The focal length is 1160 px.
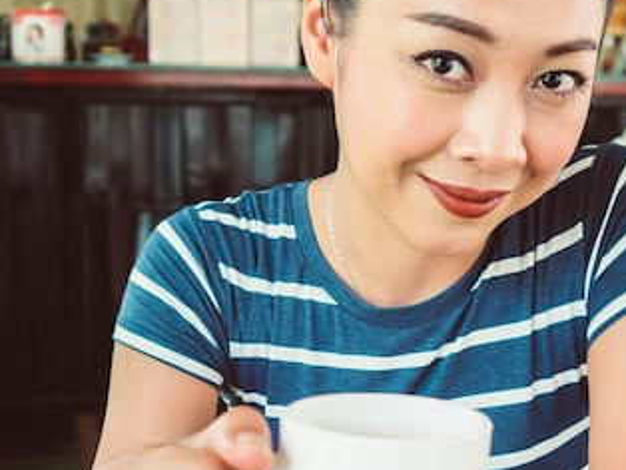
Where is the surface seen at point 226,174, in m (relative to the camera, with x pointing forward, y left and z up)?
(4.01, 0.29, 0.21)

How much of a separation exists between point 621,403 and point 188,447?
464mm

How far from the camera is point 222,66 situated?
3.84 meters

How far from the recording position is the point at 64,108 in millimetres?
3880

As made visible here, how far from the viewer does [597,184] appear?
1091 millimetres

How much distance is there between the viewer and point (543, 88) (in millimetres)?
850

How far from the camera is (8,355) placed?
12.9ft

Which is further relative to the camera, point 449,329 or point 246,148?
point 246,148

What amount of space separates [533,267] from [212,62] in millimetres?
2903

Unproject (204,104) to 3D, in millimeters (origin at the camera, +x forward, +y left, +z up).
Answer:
(3944, 358, 433)

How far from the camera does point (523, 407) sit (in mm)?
1031

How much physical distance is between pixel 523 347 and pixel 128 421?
14.0 inches

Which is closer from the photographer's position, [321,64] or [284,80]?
[321,64]

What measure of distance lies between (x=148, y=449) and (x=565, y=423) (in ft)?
1.80

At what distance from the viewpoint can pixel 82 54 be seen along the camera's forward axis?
226 inches

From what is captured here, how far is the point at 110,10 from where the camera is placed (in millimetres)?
6566

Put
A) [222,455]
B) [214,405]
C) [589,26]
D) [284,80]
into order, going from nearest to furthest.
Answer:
[222,455], [589,26], [214,405], [284,80]

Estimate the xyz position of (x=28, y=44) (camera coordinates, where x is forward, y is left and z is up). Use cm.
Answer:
(385, 90, 61)

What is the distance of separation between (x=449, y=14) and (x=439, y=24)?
12mm

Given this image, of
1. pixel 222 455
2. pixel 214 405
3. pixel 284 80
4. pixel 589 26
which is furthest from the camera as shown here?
pixel 284 80

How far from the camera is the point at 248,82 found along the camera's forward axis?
3856mm

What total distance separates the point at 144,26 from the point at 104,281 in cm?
204
